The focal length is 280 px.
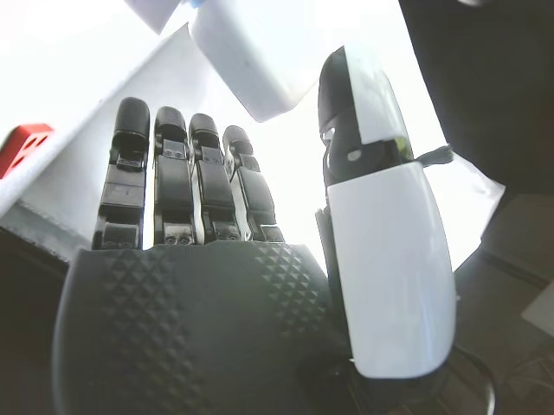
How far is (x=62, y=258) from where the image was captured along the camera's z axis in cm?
37.6
